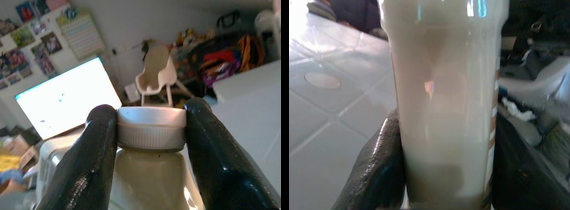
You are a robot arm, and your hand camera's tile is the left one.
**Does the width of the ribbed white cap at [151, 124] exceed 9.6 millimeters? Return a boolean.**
true

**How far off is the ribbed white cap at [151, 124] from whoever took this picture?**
approximately 85 millimeters

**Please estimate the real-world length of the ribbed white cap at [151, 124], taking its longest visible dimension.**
approximately 33 millimeters

